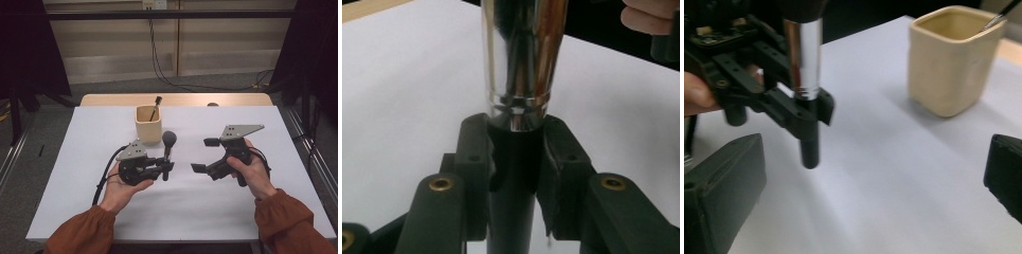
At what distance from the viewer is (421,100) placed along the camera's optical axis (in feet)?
0.97

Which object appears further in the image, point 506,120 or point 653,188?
point 653,188

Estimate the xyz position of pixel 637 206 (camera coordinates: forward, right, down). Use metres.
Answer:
(0.065, 0.027, 0.017)

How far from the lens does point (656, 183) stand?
0.903 ft

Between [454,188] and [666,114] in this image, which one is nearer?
[454,188]

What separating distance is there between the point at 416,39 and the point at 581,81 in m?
0.23

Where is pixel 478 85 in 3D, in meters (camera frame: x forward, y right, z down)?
(0.337, -0.039, -0.049)

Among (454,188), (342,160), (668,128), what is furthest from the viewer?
(668,128)

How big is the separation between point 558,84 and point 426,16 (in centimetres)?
24.8

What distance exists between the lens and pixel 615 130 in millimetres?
323

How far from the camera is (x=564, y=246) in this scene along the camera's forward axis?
0.679 ft

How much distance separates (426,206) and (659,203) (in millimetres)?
246

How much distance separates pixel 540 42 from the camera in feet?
0.22

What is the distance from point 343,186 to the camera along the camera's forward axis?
20.1 centimetres

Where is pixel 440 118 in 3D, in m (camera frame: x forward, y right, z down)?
(0.279, -0.069, -0.008)

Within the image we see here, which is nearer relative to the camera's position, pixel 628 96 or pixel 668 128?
pixel 668 128

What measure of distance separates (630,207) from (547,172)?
0.03 m

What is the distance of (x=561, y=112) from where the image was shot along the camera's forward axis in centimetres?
33.1

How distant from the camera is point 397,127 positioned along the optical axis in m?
0.26

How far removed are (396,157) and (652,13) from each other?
214 millimetres

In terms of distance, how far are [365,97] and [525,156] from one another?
24.7 centimetres

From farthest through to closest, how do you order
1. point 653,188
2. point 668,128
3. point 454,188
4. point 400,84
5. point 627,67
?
point 627,67
point 668,128
point 400,84
point 653,188
point 454,188

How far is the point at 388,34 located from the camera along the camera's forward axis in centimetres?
38.8
